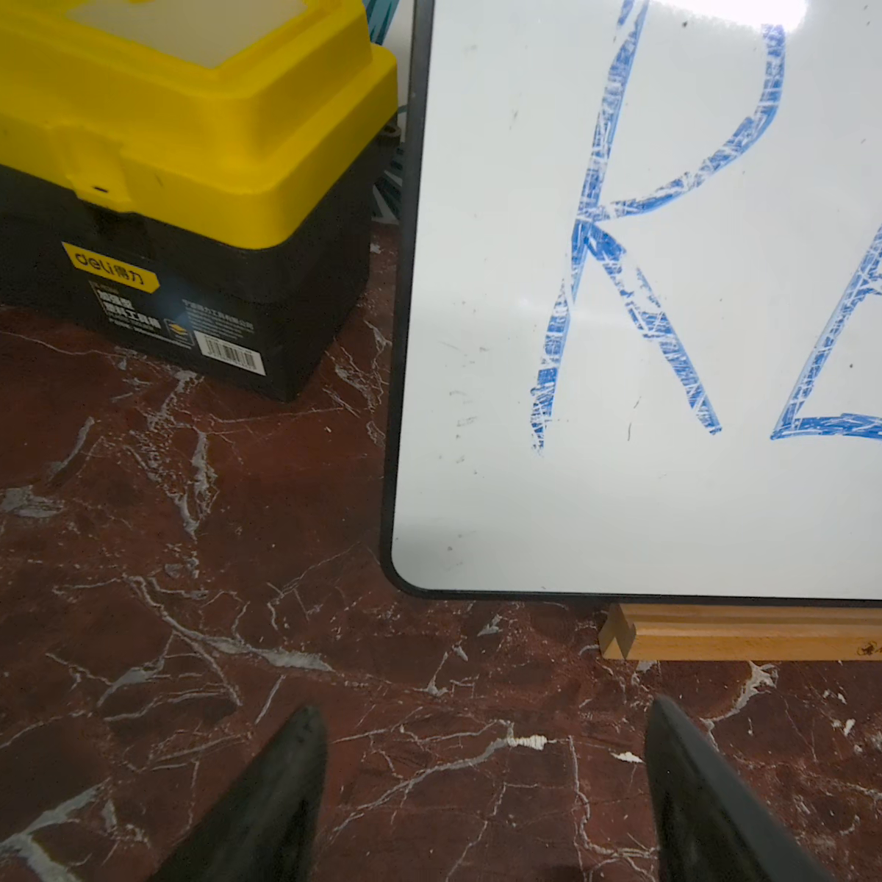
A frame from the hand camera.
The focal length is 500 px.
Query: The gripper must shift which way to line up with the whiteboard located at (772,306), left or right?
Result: Right
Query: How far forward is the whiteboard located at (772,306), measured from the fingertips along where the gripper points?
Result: ~125 mm
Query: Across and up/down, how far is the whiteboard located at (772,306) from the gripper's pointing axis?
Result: 109 mm to the right, 46 mm up
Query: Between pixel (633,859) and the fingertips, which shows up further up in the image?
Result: The fingertips
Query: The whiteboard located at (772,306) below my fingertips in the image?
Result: No
